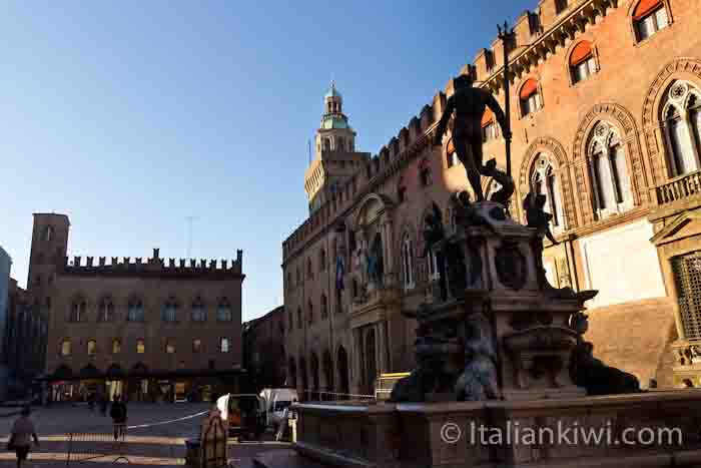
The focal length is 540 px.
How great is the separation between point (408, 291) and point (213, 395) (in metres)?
14.9

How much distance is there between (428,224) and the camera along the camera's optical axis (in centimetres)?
816

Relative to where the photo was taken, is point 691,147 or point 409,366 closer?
point 691,147

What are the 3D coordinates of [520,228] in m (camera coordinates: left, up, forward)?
(-2.21, 0.07, 7.06)

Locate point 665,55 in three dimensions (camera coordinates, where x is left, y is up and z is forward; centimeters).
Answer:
(-778, 441, 1339)

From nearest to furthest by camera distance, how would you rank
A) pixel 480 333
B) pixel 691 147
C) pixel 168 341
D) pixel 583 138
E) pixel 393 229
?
pixel 480 333 → pixel 691 147 → pixel 583 138 → pixel 393 229 → pixel 168 341

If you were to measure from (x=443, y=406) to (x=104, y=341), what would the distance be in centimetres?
4588

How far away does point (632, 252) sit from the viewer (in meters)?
13.8

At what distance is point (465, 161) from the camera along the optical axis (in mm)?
7715

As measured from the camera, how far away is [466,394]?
19.2 ft

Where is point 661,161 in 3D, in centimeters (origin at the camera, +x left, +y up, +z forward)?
(-760, 176, 1324)

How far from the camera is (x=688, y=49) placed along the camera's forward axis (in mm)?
12859

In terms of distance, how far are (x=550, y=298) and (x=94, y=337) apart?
149 ft

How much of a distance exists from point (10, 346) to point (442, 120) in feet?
201

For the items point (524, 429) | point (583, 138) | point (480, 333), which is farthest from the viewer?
point (583, 138)

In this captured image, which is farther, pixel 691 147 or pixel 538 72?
pixel 538 72

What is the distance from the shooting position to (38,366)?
67625 mm

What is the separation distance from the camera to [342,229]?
31625 millimetres

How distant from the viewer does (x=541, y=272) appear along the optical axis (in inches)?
275

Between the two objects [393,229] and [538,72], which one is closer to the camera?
[538,72]

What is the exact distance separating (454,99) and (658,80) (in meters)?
8.62

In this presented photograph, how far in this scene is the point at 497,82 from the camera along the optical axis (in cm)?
1953

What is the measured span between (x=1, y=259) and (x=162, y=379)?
1734cm
